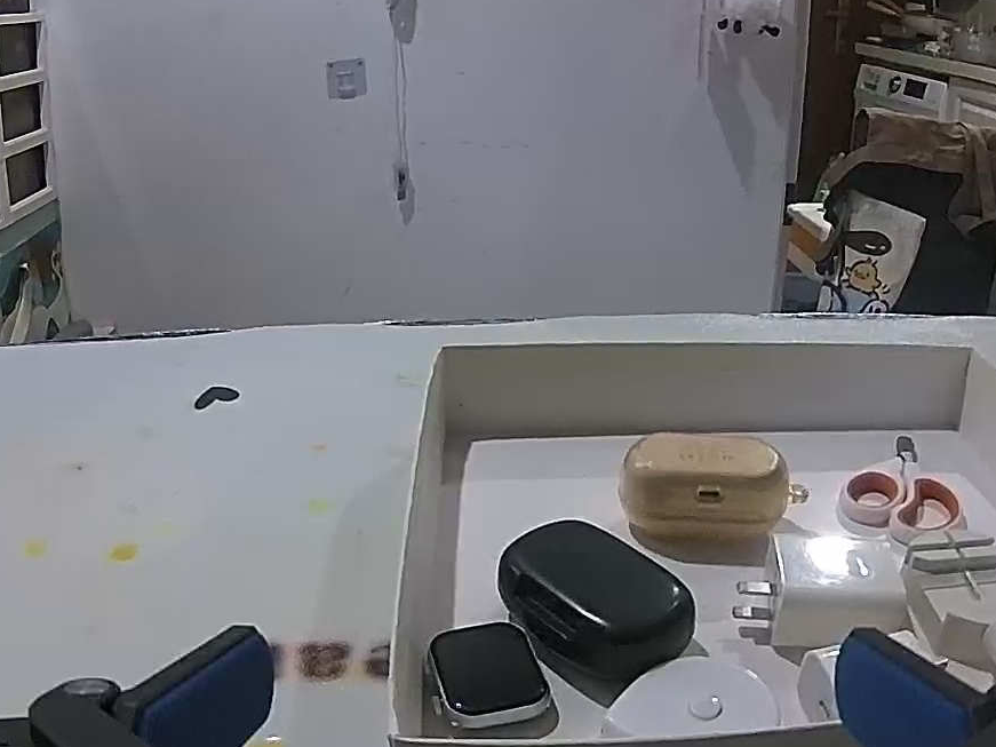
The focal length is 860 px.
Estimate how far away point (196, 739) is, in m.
0.11
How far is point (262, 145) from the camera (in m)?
1.14
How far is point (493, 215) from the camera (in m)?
1.23
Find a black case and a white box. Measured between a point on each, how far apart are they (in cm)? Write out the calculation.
Black case: pixel (603, 610), depth ≈ 29.3 cm
White box: pixel (527, 429), depth ≈ 46.5 cm
Offset across the image ≈ 7.1 cm
Depth offset = 46.5 - 29.3 = 17.2 cm
Distance = √(offset across the image² + depth offset²) = √(7.1² + 17.2²) = 18.6 cm
